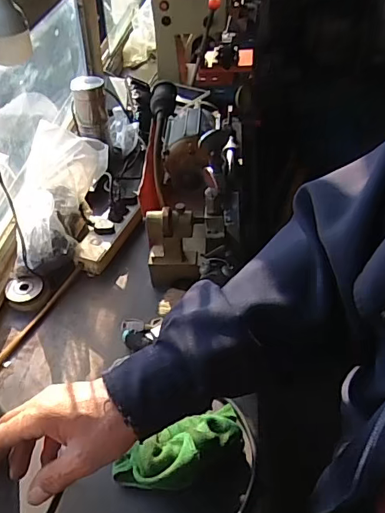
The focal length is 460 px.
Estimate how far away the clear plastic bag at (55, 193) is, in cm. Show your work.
Opposite edges: (78, 135), (29, 267)
True size ≈ 22.6 cm
Apparent size = sqrt((78 - 29)^2 + (267 - 135)^2) = 141 px
Depth = focal length * true size / apparent size = 460 * 22.6 / 141 = 73.7 cm
